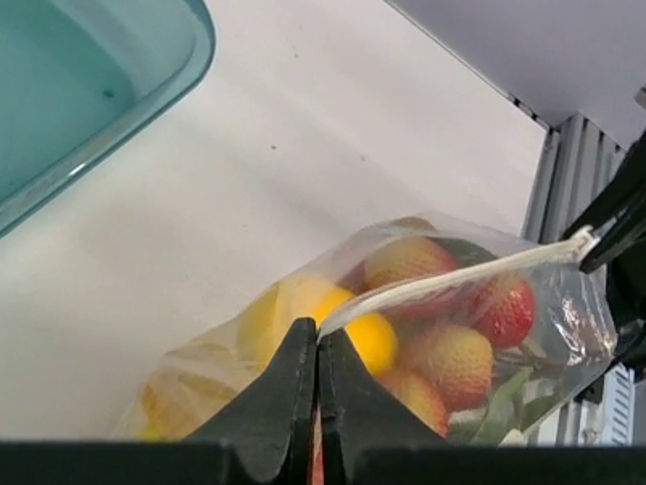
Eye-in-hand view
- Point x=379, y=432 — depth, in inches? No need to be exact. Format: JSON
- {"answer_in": 3}
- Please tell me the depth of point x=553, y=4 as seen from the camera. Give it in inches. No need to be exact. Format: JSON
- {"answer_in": 29}
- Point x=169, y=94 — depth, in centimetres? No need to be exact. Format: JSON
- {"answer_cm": 42}
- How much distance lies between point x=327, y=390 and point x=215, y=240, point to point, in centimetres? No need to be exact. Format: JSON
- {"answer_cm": 38}
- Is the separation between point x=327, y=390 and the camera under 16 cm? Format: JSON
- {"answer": true}
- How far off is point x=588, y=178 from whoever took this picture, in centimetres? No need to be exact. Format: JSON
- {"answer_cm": 76}
